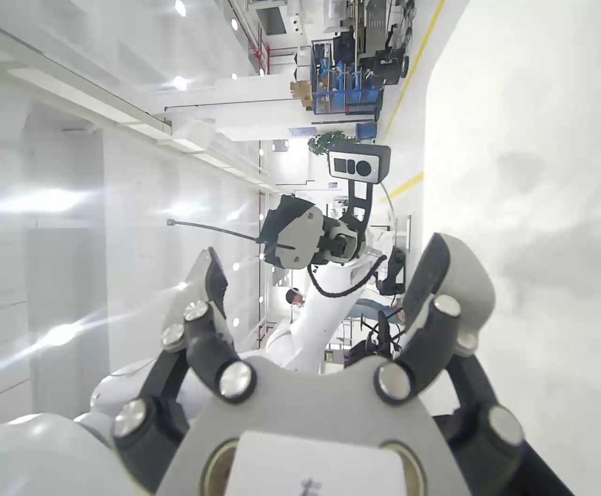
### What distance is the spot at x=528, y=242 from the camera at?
22.0 cm.

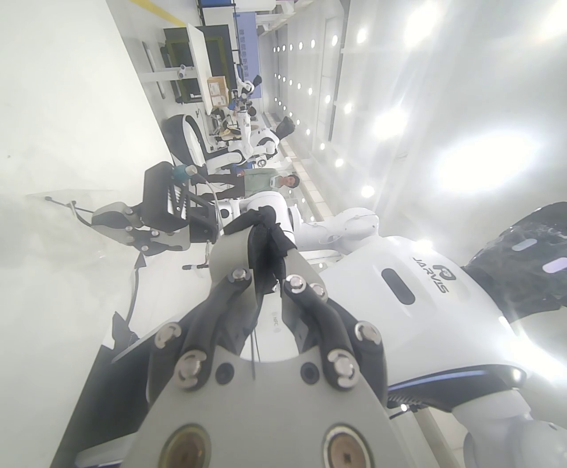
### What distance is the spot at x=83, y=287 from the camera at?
27.6 cm.

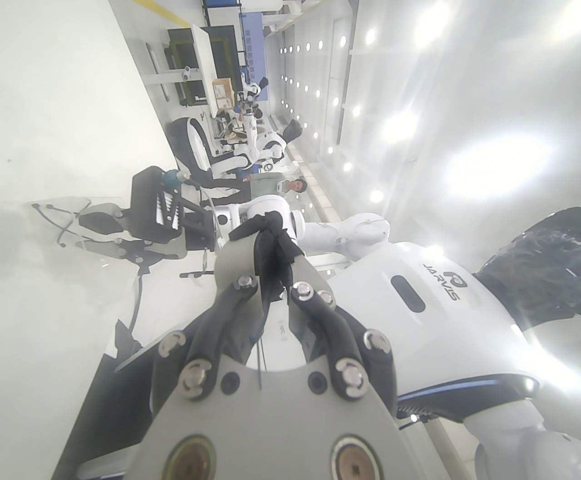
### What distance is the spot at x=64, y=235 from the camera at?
26.1 cm.

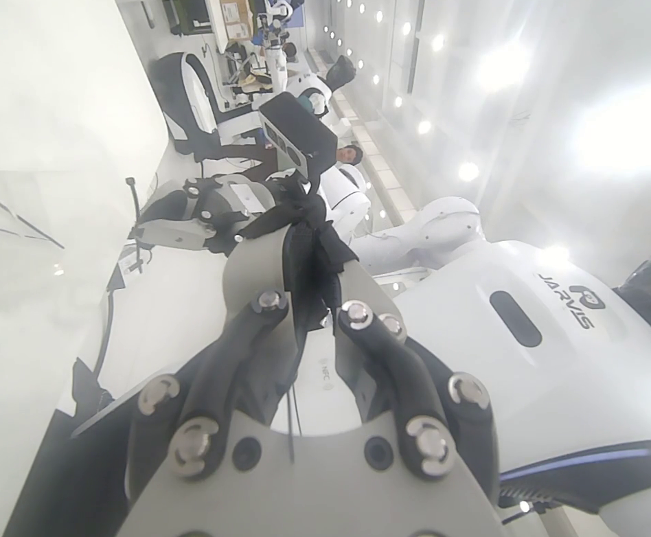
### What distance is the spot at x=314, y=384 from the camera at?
37.6 cm.

